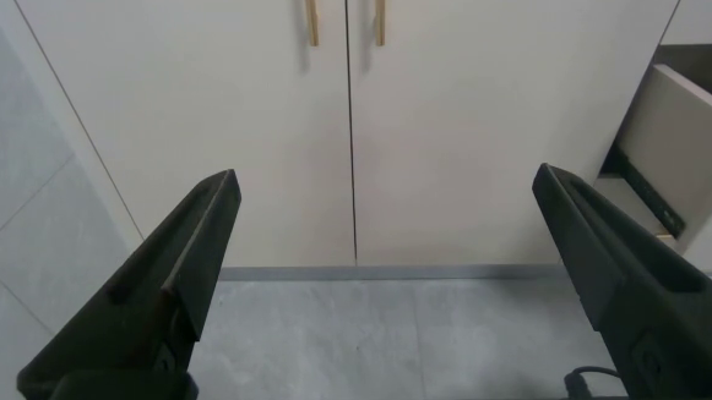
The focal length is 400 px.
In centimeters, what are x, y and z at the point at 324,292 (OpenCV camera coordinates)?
(-7.0, 20.6, 87.9)

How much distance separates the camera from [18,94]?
52.7cm

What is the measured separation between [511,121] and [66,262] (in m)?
0.715

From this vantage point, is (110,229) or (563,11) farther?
(110,229)

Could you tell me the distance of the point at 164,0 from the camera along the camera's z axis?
0.482 meters

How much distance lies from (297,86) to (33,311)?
0.486 m

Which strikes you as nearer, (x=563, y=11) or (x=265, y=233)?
(x=563, y=11)

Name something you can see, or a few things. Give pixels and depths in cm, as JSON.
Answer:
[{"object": "closed cupboard doors", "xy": [458, 96], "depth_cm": 56.6}]

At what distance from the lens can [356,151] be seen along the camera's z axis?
2.062 ft

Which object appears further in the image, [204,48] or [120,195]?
[120,195]

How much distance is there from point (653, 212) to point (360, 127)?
0.433 metres

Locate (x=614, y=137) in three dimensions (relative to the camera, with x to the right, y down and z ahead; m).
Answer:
(0.408, -0.098, 0.614)

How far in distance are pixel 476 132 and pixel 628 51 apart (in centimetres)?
22.2

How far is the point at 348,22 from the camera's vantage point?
501mm

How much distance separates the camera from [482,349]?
2.516 ft

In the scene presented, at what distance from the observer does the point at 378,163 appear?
2.115 feet

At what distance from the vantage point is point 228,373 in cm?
74.7

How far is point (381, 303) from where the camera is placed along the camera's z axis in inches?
33.61
